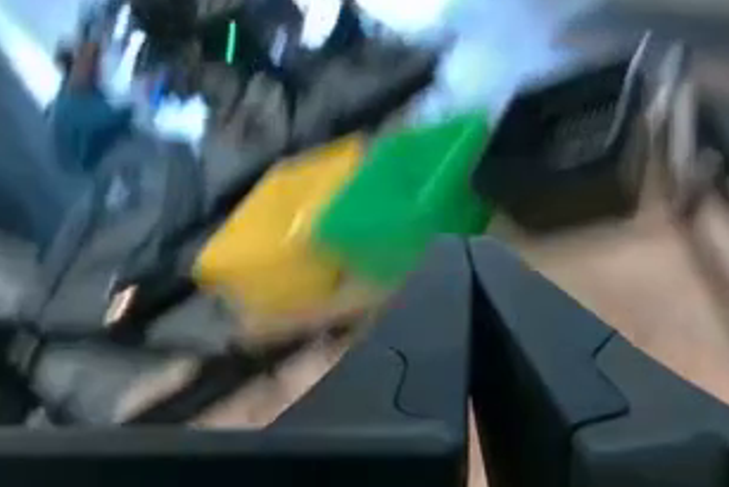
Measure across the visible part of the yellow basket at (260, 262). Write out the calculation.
True size ≈ 16.4 cm
Edges: (238, 306), (360, 163)
Size in pixels = sqrt((360 - 238)^2 + (306 - 163)^2) = 188 px
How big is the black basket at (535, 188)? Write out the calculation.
True size ≈ 11.4 cm
Edges: (484, 160), (642, 130)
Size in pixels = sqrt((642 - 484)^2 + (160 - 130)^2) = 161 px
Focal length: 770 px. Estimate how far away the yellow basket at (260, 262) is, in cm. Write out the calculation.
Distance = focal length * true size / size in pixels = 770 * 16.4 / 188 = 67.2 cm
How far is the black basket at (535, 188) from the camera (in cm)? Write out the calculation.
Distance = focal length * true size / size in pixels = 770 * 11.4 / 161 = 54.5 cm
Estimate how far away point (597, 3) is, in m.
4.00
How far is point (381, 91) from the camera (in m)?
1.24
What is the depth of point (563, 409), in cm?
6.4
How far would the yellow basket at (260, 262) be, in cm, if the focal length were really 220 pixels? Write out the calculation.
Distance = focal length * true size / size in pixels = 220 * 16.4 / 188 = 19.2 cm
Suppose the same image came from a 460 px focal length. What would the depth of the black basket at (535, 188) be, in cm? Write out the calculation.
Distance = focal length * true size / size in pixels = 460 * 11.4 / 161 = 32.6 cm
